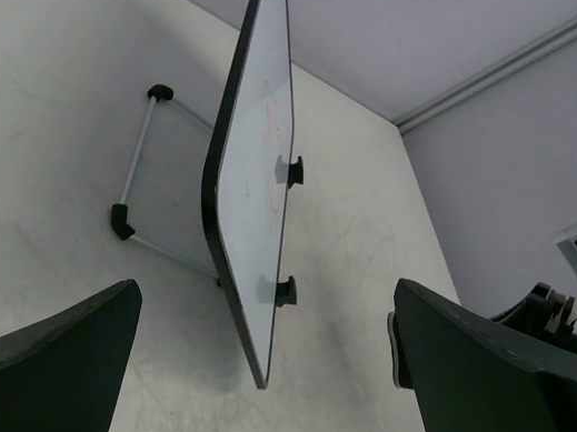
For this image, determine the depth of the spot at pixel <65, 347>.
9.4 centimeters

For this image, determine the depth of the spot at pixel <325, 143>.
61.8 centimeters

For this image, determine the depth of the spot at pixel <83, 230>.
27.6 centimeters

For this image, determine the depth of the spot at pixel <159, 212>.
33.1 centimeters

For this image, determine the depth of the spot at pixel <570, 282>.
72.3 centimeters

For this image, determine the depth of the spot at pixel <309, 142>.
58.1 centimeters

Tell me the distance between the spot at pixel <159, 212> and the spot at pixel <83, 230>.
6.6 centimeters

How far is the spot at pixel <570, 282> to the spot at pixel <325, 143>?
47.5 centimeters

